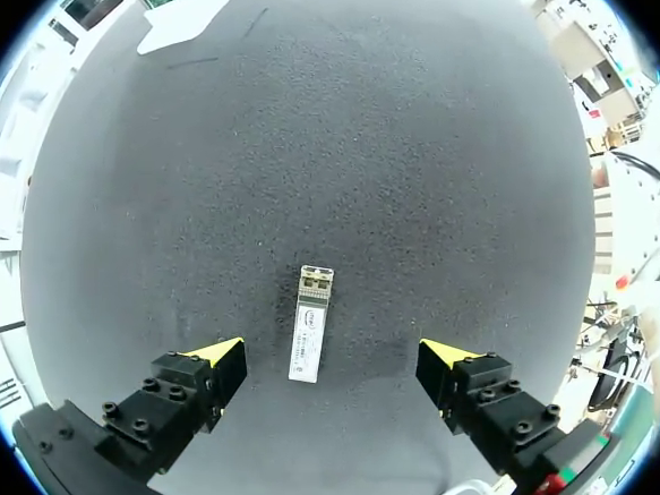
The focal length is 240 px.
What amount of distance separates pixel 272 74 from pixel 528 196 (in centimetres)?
18.0

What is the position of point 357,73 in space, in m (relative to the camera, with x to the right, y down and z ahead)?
(0.016, -0.105, 0.114)

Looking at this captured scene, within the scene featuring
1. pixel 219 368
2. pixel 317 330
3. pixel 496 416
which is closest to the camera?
pixel 496 416

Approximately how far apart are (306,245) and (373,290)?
0.039m

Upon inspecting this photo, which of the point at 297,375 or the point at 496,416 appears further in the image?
the point at 297,375

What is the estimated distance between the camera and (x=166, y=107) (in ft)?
0.367

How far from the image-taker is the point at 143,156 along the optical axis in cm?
11.1

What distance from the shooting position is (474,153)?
11.5 cm

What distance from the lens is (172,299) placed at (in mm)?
110

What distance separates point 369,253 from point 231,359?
79 mm

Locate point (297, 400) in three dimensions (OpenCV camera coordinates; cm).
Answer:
(-1.8, 8.3, 11.0)

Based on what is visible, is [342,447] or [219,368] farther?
[342,447]

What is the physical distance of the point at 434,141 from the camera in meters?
0.114

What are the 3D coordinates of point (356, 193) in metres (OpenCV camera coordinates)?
(0.013, -0.026, 0.113)

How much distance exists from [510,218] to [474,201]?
30mm

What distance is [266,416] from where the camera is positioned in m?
0.109

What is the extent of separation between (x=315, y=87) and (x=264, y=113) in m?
0.033

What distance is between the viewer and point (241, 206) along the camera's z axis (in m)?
0.112

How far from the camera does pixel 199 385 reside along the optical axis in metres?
0.059

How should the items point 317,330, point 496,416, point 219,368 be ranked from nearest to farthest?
point 496,416 < point 219,368 < point 317,330

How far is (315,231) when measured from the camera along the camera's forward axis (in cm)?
11.2

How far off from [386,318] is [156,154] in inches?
6.50
